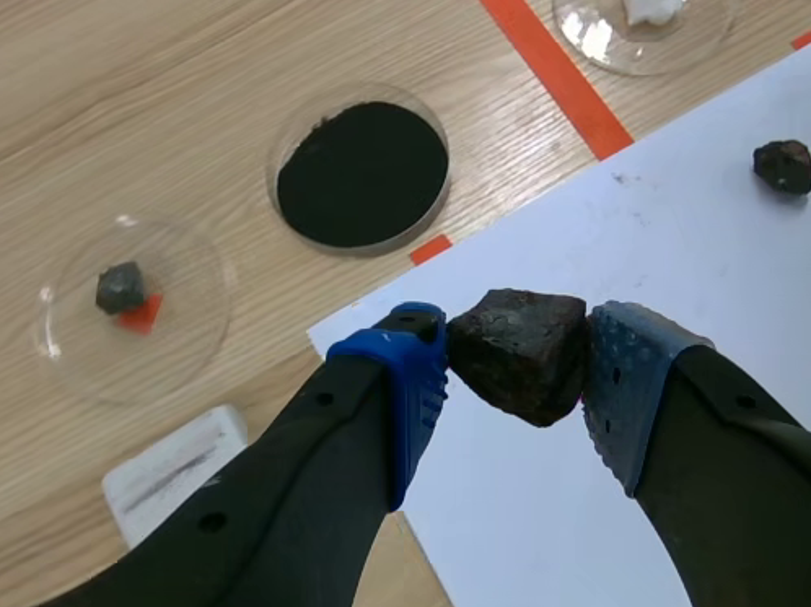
Query: For a two-finger grasp, how wide is the dark brown mineral chunk?
Result: About 31 mm.
Query: Need depth of the white paper sheet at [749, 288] from the camera.
Result: About 284 mm.
